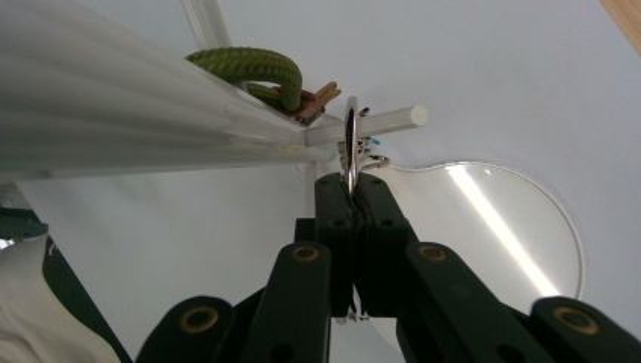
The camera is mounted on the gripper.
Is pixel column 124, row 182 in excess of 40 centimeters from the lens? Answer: no
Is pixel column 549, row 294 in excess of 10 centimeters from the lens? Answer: yes
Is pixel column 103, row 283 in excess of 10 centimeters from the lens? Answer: yes
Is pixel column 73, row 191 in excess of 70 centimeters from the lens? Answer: no
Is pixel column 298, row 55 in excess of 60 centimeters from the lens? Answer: no
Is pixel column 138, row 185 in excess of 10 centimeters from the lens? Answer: yes
